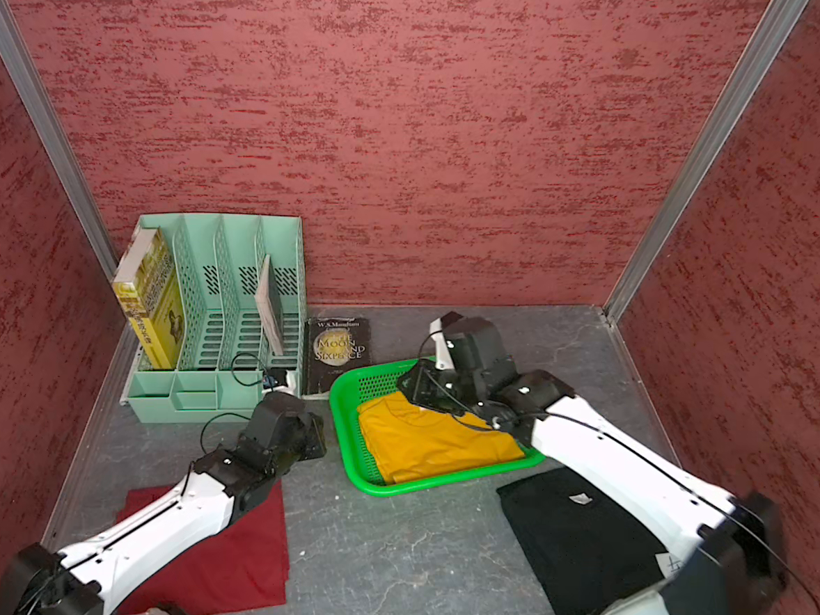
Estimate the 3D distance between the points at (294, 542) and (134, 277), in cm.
54.8
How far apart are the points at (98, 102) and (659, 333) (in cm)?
121.4
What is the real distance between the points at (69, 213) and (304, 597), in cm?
85.9
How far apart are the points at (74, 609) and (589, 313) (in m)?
1.199
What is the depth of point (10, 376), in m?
0.832
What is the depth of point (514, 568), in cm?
85.3
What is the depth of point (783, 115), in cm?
78.9
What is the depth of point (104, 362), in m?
1.152
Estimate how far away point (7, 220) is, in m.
0.822
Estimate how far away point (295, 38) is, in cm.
80.3
